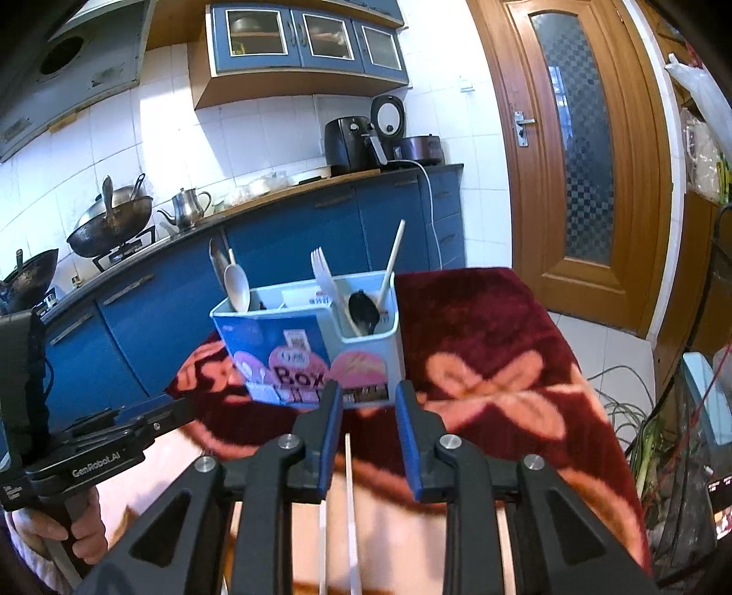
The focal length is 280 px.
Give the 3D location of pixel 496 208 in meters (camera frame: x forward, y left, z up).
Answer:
(1.291, -0.685, 0.580)

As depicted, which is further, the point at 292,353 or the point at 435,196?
the point at 435,196

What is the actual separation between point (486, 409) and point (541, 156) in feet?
4.29

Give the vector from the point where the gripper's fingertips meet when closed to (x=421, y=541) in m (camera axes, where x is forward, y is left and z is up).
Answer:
(0.017, -0.037, -0.119)

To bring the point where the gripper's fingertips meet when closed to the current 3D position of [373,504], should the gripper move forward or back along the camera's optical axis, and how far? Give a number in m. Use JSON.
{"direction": "forward", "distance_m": 0.051}

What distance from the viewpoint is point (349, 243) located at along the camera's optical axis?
937mm

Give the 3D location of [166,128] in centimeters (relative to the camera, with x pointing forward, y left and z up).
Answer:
(72.4, 82.0, 77.6)

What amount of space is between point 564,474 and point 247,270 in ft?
2.53

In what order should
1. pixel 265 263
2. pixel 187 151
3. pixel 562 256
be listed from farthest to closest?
pixel 562 256, pixel 187 151, pixel 265 263

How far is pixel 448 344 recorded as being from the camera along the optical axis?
1.099 feet

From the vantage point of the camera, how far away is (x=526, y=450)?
187mm

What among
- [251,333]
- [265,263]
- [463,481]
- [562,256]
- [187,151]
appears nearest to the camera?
[463,481]

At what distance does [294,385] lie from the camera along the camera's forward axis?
0.893 feet

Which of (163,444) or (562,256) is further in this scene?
(562,256)

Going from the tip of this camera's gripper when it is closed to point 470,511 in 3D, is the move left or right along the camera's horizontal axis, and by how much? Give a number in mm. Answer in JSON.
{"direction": "right", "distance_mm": 23}

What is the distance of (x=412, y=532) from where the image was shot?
15.4 cm

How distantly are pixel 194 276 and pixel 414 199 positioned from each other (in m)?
0.92

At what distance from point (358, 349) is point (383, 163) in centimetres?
106.3

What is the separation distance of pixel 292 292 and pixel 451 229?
4.217 ft

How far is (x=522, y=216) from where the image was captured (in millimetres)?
1185

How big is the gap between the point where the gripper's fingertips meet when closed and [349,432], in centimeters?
14.0

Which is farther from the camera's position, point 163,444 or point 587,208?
point 587,208

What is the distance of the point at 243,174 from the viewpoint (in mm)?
1046

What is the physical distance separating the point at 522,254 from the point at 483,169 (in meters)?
0.49

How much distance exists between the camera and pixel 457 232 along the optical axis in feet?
4.73

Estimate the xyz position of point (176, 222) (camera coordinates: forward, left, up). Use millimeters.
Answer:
(849, 729, 366)

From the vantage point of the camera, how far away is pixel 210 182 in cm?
95.2
